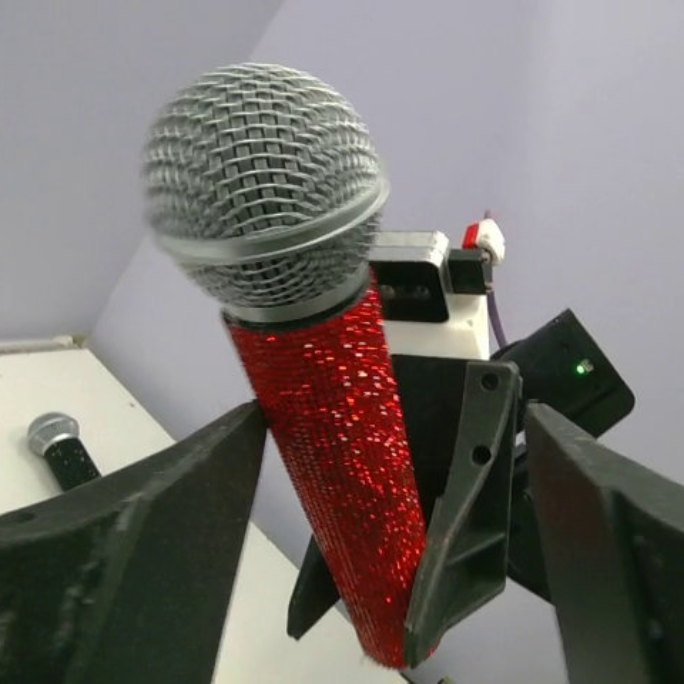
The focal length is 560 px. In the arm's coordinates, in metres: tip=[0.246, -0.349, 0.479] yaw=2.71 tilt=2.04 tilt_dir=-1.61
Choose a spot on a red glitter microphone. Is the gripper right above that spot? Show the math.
Red glitter microphone: pixel (267, 193)
Where the gripper would land: (364, 457)
Error right in the picture ~ -0.054 m
Error up in the picture ~ -0.027 m (as if seen from straight overhead; perspective puts the point's pixel above the landing spot)
Picture right, in the arm's axes = (cos(yaw), sin(yaw)) = (cos(2.71), sin(2.71)) = (-0.908, 0.418)
Picture up, in the arm's axes = (-sin(yaw), cos(yaw)) = (-0.418, -0.908)
Move = error right * picture right + error up * picture up = -0.054 * (-0.908, 0.418) + (-0.027) * (-0.418, -0.908) = (0.060, 0.002) m
Goal = tip + move = (0.246, -0.349) + (0.060, 0.002) = (0.306, -0.347) m
Length of the move = sqrt(0.060**2 + 0.002**2) = 0.060 m
Lined up (within 0.02 m)? 0.060 >= 0.02, so no
